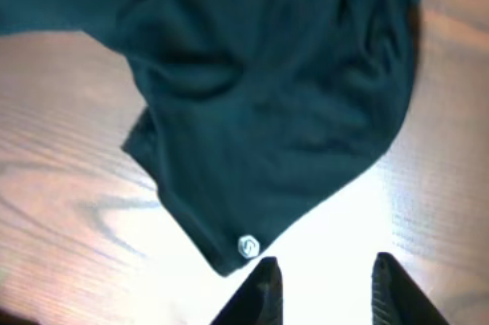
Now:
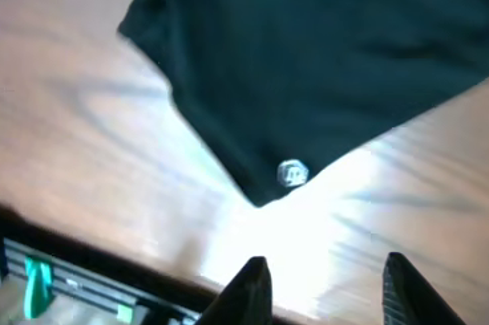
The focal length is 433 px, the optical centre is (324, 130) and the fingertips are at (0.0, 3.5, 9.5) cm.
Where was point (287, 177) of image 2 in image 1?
[246, 250]
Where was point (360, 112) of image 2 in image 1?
[293, 193]
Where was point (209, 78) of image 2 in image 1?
[185, 178]
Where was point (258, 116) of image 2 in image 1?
[221, 202]
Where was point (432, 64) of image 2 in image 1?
[336, 155]
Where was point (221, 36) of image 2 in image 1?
[193, 148]
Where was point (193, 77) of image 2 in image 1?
[173, 177]
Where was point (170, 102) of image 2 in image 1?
[163, 208]
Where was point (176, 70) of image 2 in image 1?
[161, 173]
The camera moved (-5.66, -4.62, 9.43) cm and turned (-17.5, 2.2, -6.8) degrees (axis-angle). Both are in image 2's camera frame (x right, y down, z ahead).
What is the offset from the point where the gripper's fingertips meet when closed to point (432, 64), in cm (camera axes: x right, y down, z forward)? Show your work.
In image 1: (336, 155)
Lens distortion: small
Corrected for the turn = (336, 155) rotated by (17.5, -2.2, 6.8) degrees = (324, 21)
Shift in x = 324 − 432 = -108 px
Pixels from centre = 324 − 324 = 0 px
Depth = (focal length × move right − pixels from centre × move ahead) / shift = (433 × (-5.66) − 0 × 9.43) / (-108) = (-2450.78 − 0) / (-108) = -2450.78 / (-108) = 22.7 cm
Right of the camera = (x − centre x) × depth / focal length = (432 − 324) × 22.7 / 433 = 5.7 cm
Down from the camera = (y − centre y) × depth / focal length = (64 − 130) × 22.7 / 433 = -3.5 cm
From the fingertips = (right, down, depth) − fingertips = (5.7, -3.5, 22.7) − (0.0, 3.5, 9.5) = (5.7, -7.0, 13.2) cm
Between the fingers? no
